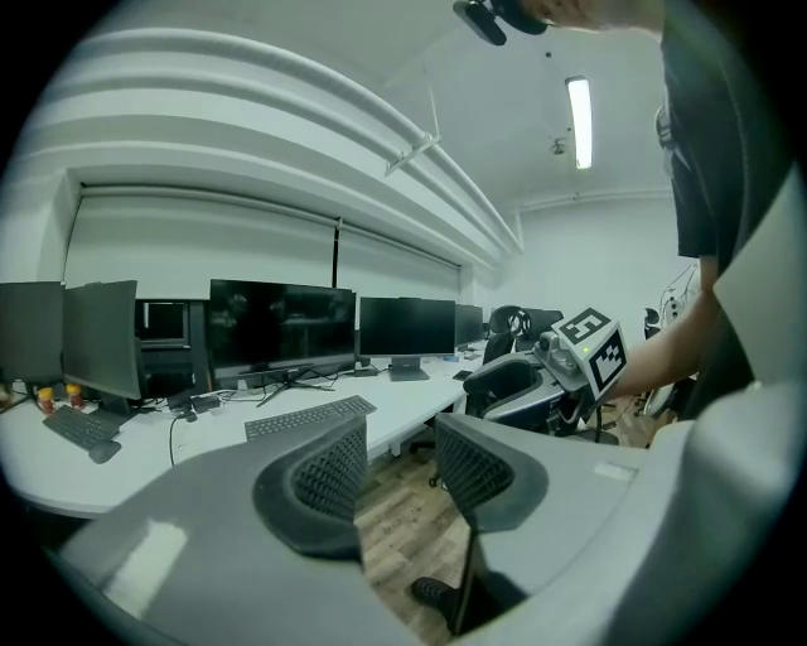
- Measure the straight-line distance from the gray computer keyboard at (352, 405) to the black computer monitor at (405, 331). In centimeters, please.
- 50 cm
